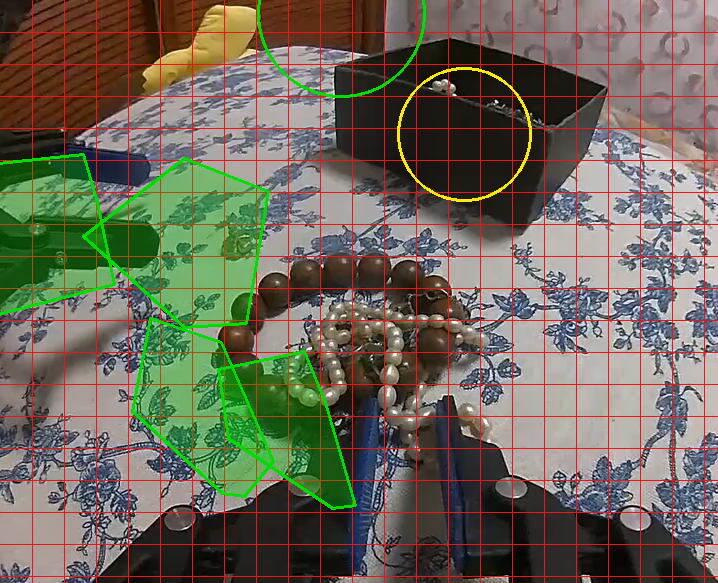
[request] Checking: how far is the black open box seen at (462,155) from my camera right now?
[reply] It's 7.3 inches away.
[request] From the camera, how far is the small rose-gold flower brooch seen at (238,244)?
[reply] The small rose-gold flower brooch seen at (238,244) sits about 7.3 inches away.
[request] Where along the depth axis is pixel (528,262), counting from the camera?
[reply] I'd estimate 6.9 inches.
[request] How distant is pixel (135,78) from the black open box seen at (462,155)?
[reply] It's about 23.0 inches.
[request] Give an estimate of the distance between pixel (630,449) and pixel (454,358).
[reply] It comes to 2.9 inches.
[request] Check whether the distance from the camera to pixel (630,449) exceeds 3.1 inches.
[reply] yes
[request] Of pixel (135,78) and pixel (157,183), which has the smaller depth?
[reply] Going with pixel (157,183).
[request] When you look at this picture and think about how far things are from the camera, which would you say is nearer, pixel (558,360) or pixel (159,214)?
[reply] Pixel (558,360) is nearer the lens.
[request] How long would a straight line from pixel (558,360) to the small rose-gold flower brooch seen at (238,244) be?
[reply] Close to 5.8 inches.
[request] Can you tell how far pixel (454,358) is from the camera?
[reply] Its depth is about 5.2 inches.
